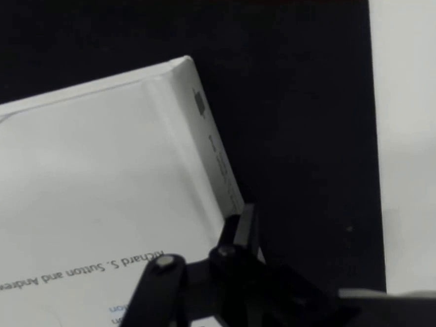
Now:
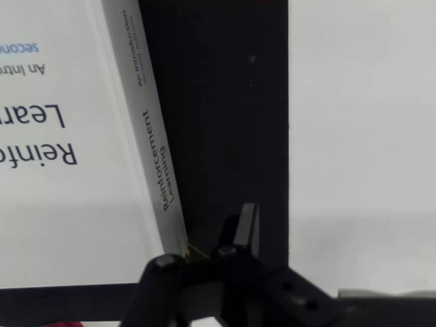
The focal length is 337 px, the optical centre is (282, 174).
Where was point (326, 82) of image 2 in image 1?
[417, 233]
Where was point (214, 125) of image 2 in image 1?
[317, 280]
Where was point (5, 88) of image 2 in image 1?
hidden
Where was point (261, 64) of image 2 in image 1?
[357, 231]
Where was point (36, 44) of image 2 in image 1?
hidden
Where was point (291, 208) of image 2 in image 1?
hidden
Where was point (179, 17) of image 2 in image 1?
[281, 213]
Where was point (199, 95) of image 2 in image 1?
[302, 262]
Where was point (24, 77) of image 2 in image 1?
hidden
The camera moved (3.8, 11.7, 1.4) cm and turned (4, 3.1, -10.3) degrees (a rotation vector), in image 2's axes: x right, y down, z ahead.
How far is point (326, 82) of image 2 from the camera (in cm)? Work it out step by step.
In image 1: (417, 233)
Lens distortion: small
Corrected for the turn = (417, 233) rotated by (-4, -3.1, 10.3) degrees = (384, 278)
Shift in y = 278 - 82 = 196 px
Pixels from centre = 278 - 174 = 104 px
Depth = (focal length × move down - pixels from centre × move ahead) / shift = (337 × 11.7 - 104 × 1.4) / 196 = (3942.9 - 145.6) / 196 = 3797.3 / 196 = 19.4 cm
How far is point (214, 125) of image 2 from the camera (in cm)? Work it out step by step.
In image 1: (317, 280)
Lens distortion: small
Corrected for the turn = (317, 280) rotated by (-4, -3.1, 10.3) degrees = (277, 309)
Shift in y = 309 - 125 = 184 px
Pixels from centre = 309 - 174 = 135 px
Depth = (focal length × move down - pixels from centre × move ahead) / shift = (337 × 11.7 - 135 × 1.4) / 184 = (3942.9 - 189) / 184 = 3753.9 / 184 = 20.4 cm
